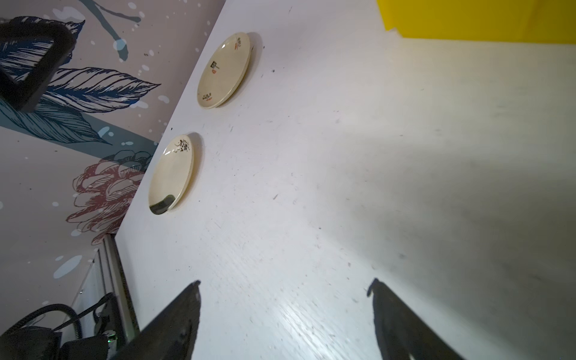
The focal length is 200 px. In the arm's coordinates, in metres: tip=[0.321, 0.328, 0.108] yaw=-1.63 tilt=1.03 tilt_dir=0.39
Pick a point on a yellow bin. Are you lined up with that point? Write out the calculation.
Yellow bin: at (487, 20)
Going straight down, the gripper lands at: (354, 286)
Offset right in the image ≈ 0.126 m
Offset up in the image ≈ 0.163 m
Image right, in the arm's axes = (cos(yaw), sin(yaw)) = (cos(-1.63), sin(-1.63)) = (-0.059, -0.998)
Image up, in the arm's axes = (-sin(yaw), cos(yaw)) = (0.998, -0.059)
Move = offset right * image right + offset up * image up = 0.126 * (-0.059, -0.998) + 0.163 * (0.998, -0.059) = (0.155, -0.135) m
Goal = tip + move = (0.321, 0.328) + (0.155, -0.135) = (0.476, 0.193) m
Length of the move = sqrt(0.155^2 + (-0.135)^2) = 0.206 m
Lined up (within 0.02 m)? 0.206 >= 0.02, so no
